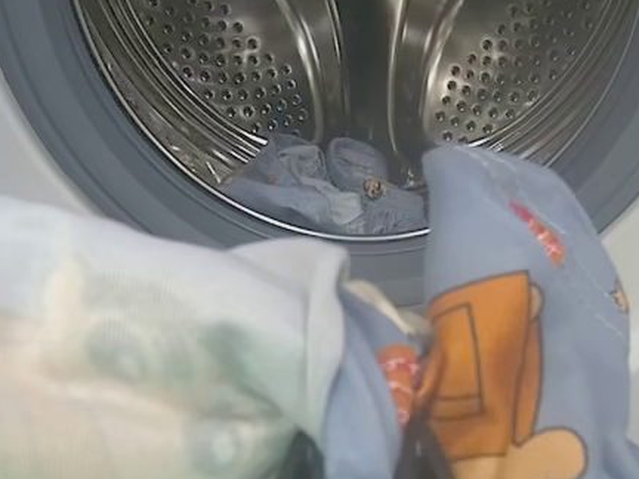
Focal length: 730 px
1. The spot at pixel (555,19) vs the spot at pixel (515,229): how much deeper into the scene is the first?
Around 530 mm
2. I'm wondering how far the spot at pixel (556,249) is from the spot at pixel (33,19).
Around 287 mm
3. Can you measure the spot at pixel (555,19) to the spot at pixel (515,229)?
Around 589 mm
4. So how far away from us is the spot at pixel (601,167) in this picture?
Around 342 mm
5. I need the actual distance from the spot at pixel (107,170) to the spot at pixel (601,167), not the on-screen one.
Around 238 mm
